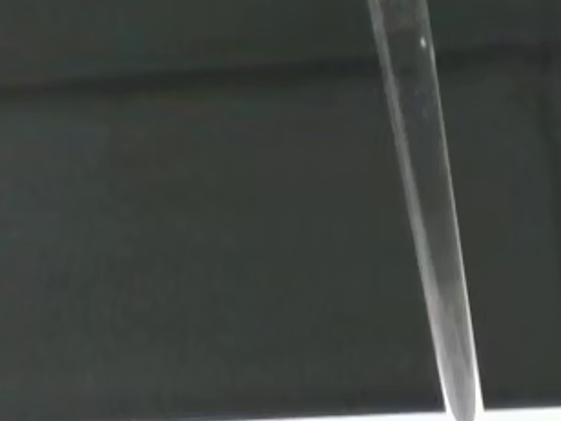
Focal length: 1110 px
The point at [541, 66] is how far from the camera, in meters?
Approx. 0.443 m.
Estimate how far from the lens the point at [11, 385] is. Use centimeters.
Approx. 39.7 cm.
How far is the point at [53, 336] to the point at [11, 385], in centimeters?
Approx. 2.2 cm.
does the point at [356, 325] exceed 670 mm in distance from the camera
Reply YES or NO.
NO.
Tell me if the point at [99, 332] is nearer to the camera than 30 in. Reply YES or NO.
YES.
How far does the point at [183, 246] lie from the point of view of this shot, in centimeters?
Approx. 42.1 cm.
